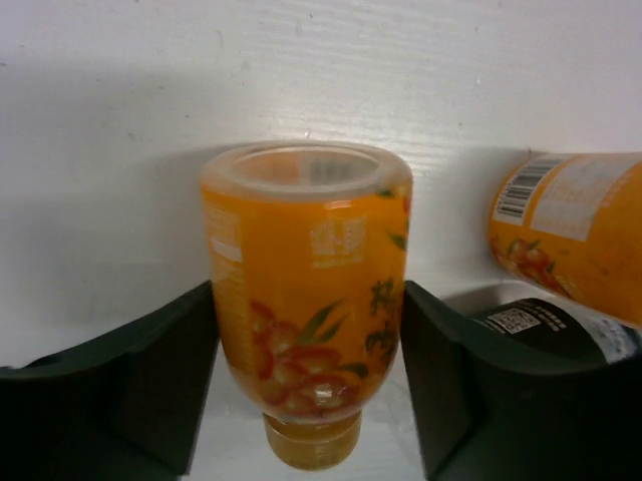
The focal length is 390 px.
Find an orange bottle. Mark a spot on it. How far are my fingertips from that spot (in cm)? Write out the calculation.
Where the fingertips would meet: at (308, 289), depth: about 14.9 cm
Orange bottle: at (306, 217), depth: about 8.8 cm
Ahead = object depth - fingertip depth = 8.8 - 14.9 = -6.1 cm
Right of the fingertips: about 0.2 cm
Down from the fingertips: about -2.3 cm
Straight-line distance = sqrt(ahead^2 + right^2 + down^2) = sqrt((-6.1)^2 + 0.2^2 + (-2.3)^2) = 6.5 cm
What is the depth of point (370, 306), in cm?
10.5
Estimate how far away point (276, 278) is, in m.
0.096
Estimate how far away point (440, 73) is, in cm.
16.1
